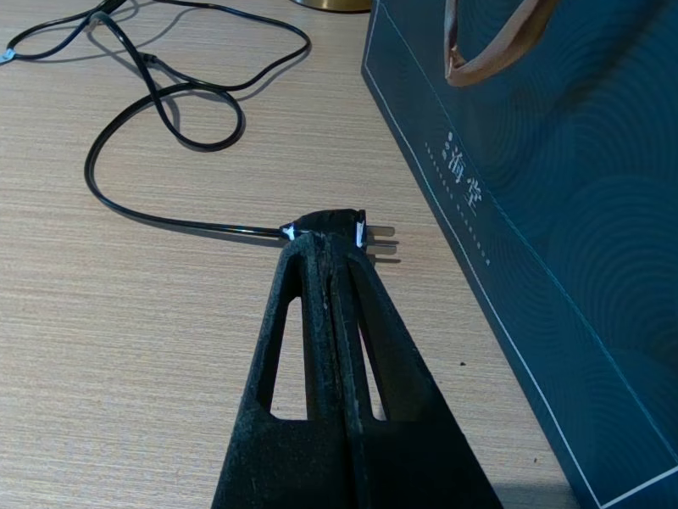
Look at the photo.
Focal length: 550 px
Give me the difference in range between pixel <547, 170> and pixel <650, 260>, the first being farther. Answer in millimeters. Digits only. 40
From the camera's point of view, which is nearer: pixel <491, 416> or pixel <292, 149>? pixel <491, 416>
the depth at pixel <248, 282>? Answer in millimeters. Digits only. 270
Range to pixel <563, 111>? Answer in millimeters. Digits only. 203
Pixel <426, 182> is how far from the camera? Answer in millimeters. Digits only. 316
